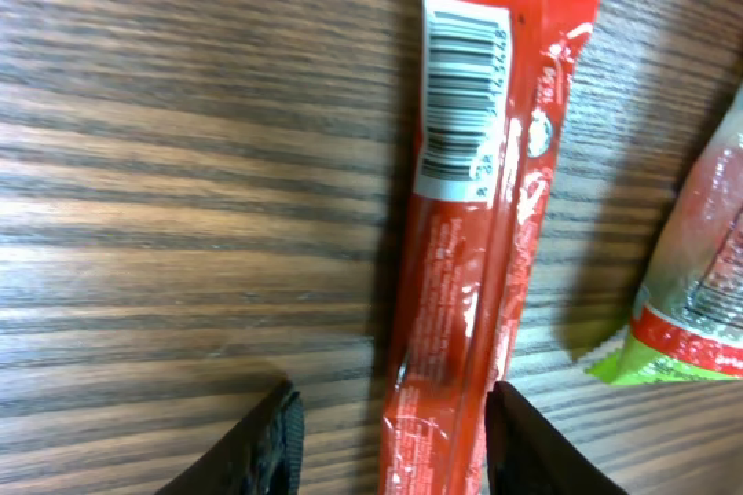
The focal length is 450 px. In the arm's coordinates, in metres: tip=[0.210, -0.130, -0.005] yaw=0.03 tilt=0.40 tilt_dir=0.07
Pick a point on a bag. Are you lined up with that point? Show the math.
Bag: pixel (734, 315)
Going straight down, the gripper lands at: (386, 396)
Gap right in the image ≈ 0.083 m
Gap up in the image ≈ 0.011 m
Image right, in the arm's axes = (cos(yaw), sin(yaw)) = (cos(0.03), sin(0.03)) = (1.000, 0.030)
Image up, in the arm's axes = (-sin(yaw), cos(yaw)) = (-0.030, 1.000)
Move = gap right × image right + gap up × image up = 0.083 × (1.000, 0.030) + 0.011 × (-0.030, 1.000) = (0.083, 0.013) m
Goal = tip + move = (0.210, -0.130) + (0.083, 0.013) = (0.293, -0.117) m
Length of the move = √(0.083² + 0.013²) = 0.084 m
Lined up (within 0.02 m)? 0.084 ≥ 0.02, so no
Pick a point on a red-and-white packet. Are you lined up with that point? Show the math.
Red-and-white packet: pixel (501, 43)
Going straight down, the gripper lands at: (386, 396)
Gap right in the image ≈ 0.020 m
Gap up in the image ≈ 0.070 m
Image right, in the arm's axes = (cos(yaw), sin(yaw)) = (cos(0.03), sin(0.03)) = (1.000, 0.030)
Image up, in the arm's axes = (-sin(yaw), cos(yaw)) = (-0.030, 1.000)
Move = gap right × image right + gap up × image up = 0.020 × (1.000, 0.030) + 0.070 × (-0.030, 1.000) = (0.018, 0.071) m
Goal = tip + move = (0.210, -0.130) + (0.018, 0.071) = (0.228, -0.059) m
Length of the move = √(0.018² + 0.071²) = 0.073 m
Lined up (within 0.02 m)? 0.073 ≥ 0.02, so no
